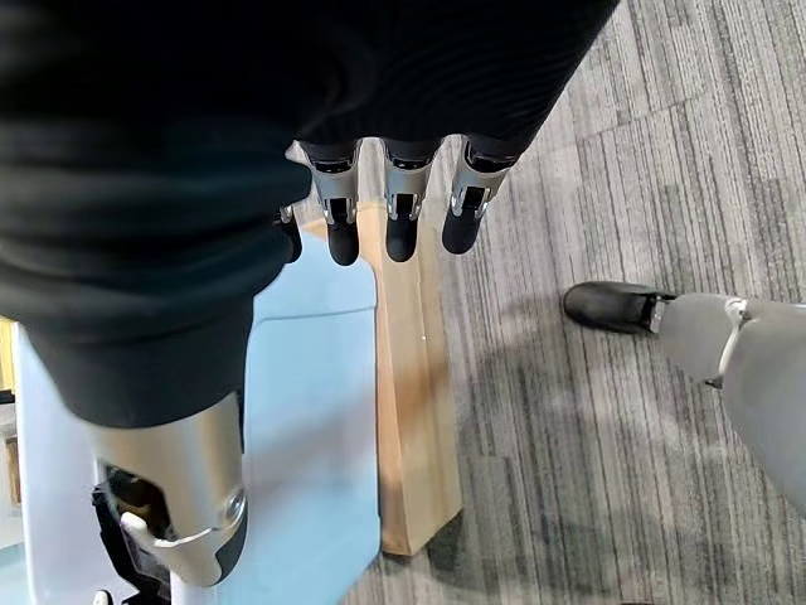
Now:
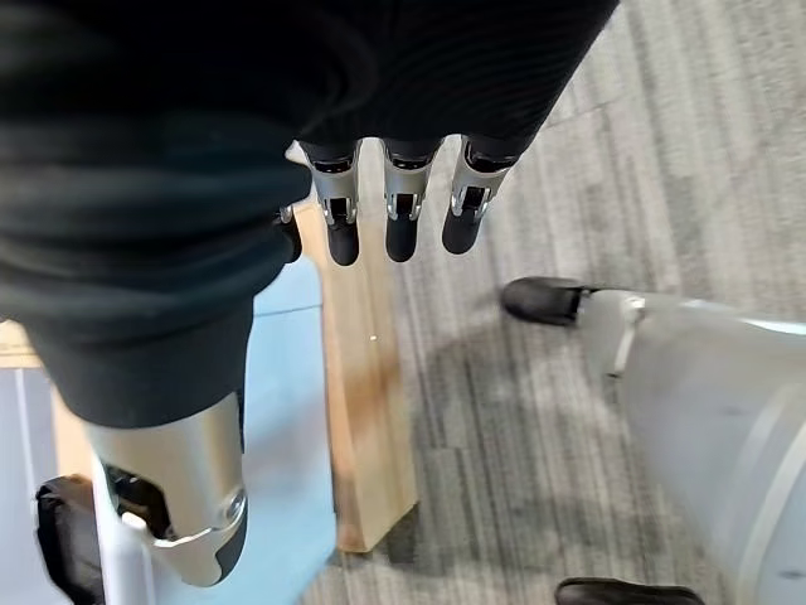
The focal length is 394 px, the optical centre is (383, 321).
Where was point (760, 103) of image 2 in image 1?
out of view
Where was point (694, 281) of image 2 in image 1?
[782, 291]
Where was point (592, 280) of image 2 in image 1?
[665, 286]
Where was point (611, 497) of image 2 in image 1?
[677, 519]
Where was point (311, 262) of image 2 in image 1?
[366, 263]
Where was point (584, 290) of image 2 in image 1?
[657, 296]
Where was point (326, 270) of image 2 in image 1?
[381, 270]
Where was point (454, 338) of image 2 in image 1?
[507, 343]
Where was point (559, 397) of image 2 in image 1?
[623, 410]
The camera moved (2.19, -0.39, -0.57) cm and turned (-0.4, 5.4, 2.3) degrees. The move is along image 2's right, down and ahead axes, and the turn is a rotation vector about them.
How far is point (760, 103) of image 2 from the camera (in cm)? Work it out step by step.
Match in image 1: out of view, so can't triangulate
Depth by eye: about 49.9 cm
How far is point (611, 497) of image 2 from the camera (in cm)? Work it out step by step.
Match in image 1: (677, 519)
Lens distortion: small
Corrected for the turn = (677, 519) rotated by (0.4, -5.4, -2.3) degrees = (629, 493)
Disparity in x = 629 - 611 = 18 px
Pixels from centre = 629 - 383 = 246 px
Depth = (focal length * move right - pixels from centre * move ahead) / disparity = (394 * 2.19 - 246 * (-0.57)) / 18 = (862.86 - (-140.22)) / 18 = 1003.08 / 18 = 55.7 cm
